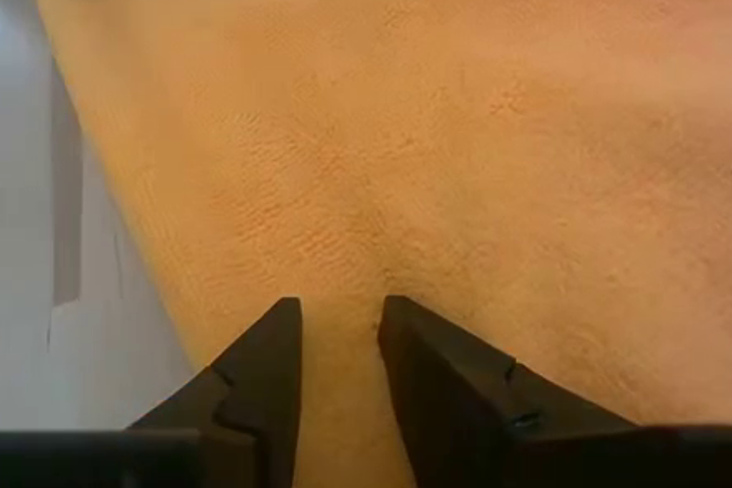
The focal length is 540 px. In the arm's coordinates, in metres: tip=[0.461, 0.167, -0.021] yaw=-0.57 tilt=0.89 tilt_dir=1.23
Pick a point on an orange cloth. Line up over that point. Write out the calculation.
Orange cloth: at (477, 115)
Spot straight below the gripper: (343, 314)
Offset right in the picture ≈ 0.032 m
Offset up in the picture ≈ 0.036 m
Picture right, in the arm's axes = (cos(yaw), sin(yaw)) = (cos(-0.57), sin(-0.57)) = (0.842, -0.540)
Picture up, in the arm's axes = (-sin(yaw), cos(yaw)) = (0.540, 0.842)
Move = offset right × picture right + offset up × picture up = 0.032 × (0.842, -0.540) + 0.036 × (0.540, 0.842) = (0.046, 0.013) m
New position = tip + move = (0.461, 0.167) + (0.046, 0.013) = (0.507, 0.180) m
Distance to move = √(0.046² + 0.013²) = 0.048 m
Lined up to begin with (within 0.02 m)? 0.048 ≥ 0.02, so no
